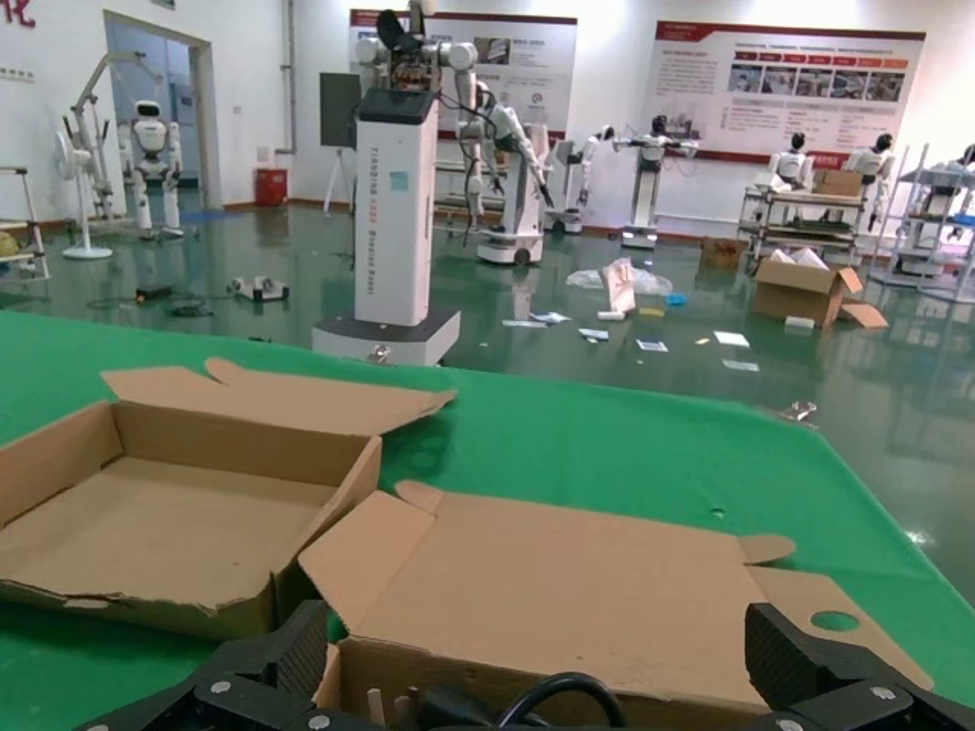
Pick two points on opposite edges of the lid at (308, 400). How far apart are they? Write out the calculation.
True size: about 30.5 cm
Endpoints: (107, 371), (424, 417)
Apparent size = sqrt((424 - 107)^2 + (417 - 371)^2) = 320 px
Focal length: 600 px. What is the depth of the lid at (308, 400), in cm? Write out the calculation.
Depth = focal length * true size / apparent size = 600 * 30.5 / 320 = 57.2 cm
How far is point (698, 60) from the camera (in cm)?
618.1
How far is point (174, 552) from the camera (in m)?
0.413
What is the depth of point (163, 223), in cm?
562.1
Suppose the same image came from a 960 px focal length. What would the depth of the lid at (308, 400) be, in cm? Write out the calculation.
Depth = focal length * true size / apparent size = 960 * 30.5 / 320 = 91.5 cm
